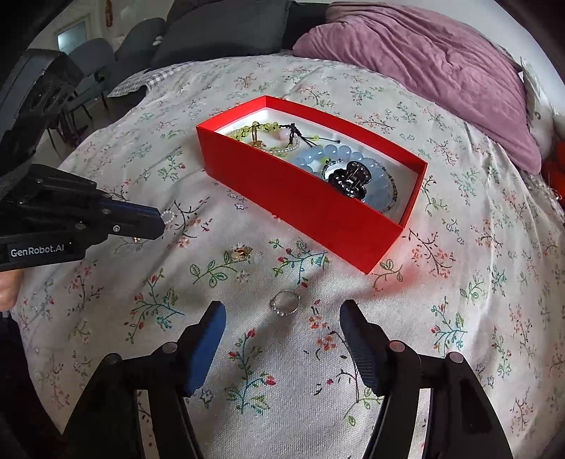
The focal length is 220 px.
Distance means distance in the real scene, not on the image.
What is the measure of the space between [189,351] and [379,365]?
7.0 cm

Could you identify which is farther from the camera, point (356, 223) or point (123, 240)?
point (123, 240)

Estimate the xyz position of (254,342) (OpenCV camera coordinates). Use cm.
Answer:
(-1.7, 5.7, 12.3)

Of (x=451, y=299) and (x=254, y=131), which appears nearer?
(x=451, y=299)

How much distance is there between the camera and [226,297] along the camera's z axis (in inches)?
5.46

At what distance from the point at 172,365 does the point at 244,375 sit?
0.060m

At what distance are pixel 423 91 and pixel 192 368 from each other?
0.656 m

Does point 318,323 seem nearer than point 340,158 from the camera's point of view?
Yes

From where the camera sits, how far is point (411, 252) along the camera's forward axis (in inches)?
6.33

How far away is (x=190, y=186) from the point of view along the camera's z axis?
19.0 centimetres

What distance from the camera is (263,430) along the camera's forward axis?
3.52 inches

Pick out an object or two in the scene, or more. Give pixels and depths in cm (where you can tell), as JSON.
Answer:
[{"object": "bed", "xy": [459, 282], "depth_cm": 14.0}, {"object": "silver ring", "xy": [285, 302]}]

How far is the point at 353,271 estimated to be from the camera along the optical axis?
149 mm

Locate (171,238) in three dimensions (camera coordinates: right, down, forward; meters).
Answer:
(-0.091, -0.008, 0.161)

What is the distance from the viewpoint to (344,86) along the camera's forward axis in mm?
289

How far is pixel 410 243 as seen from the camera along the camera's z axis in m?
0.165

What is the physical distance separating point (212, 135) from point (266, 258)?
10.8 centimetres

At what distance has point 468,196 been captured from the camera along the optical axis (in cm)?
19.5
